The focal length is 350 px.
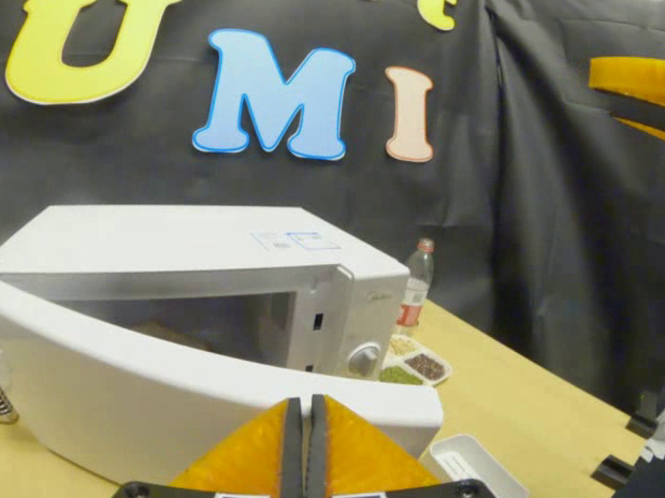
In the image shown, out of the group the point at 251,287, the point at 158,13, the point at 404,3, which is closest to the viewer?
the point at 251,287

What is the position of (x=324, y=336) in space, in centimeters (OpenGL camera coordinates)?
(-0.8, -11.9, -39.7)

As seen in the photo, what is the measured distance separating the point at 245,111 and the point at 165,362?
0.661m

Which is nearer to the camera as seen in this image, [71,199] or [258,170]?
[71,199]

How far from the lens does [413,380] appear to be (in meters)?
0.568

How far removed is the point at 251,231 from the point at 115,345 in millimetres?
309

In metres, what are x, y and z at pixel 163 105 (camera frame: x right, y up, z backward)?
(-0.325, 0.321, -0.559)

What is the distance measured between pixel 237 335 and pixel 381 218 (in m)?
0.568

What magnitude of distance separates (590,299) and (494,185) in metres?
0.553

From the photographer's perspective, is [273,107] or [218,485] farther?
[273,107]

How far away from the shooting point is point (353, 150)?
0.832m

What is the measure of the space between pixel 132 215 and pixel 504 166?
3.661 feet

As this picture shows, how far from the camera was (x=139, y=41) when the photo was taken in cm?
47.7

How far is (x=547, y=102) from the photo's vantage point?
89.6 cm

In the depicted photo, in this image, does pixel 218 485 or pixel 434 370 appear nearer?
pixel 218 485

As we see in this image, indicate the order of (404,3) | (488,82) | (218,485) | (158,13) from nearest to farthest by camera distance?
(218,485) < (158,13) < (404,3) < (488,82)

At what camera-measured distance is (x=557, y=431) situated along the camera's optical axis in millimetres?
429

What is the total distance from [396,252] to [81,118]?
0.879 meters

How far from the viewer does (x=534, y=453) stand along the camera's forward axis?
38.2cm

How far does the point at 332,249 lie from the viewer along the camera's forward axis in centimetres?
40.7

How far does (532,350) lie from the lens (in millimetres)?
993

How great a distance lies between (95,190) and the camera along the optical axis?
0.530 m

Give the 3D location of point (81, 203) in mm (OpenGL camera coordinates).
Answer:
(-473, 98, -518)
